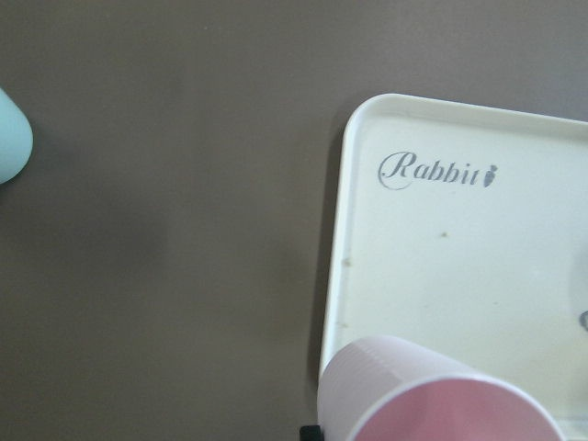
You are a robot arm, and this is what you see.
Operator: From where this photo was taken, how far away is point (58, 333)? (Unit: mm)
Robot: The picture puts point (58, 333) at a depth of 259 mm.
Operator: What's the camera depth reading for point (462, 351)? (Unit: mm)
Robot: Point (462, 351) is at a depth of 293 mm.
Operator: Checking: how far is point (358, 369) from my camera right now? (Unit: mm)
Robot: Point (358, 369) sits 205 mm from the camera.
Operator: What's the spatial distance between point (468, 252) and point (462, 351)? (Unit: mm)
Robot: The distance separating point (468, 252) and point (462, 351) is roughly 68 mm.
Operator: Let me know the depth of point (487, 209). (Unit: mm)
Robot: Relative to the camera, point (487, 209) sits at a depth of 305 mm.
Operator: What is the depth value of point (104, 72)? (Unit: mm)
Robot: From where the picture was taken, point (104, 72) is about 277 mm away.
Operator: How far is point (58, 333) to point (104, 72)? (Unit: mm)
Robot: The real-world distance between point (58, 333) and point (104, 72) is approximately 167 mm.
Operator: From the camera, how far is point (117, 233)? (Unit: mm)
Robot: From the lens, point (117, 233) is about 269 mm away.
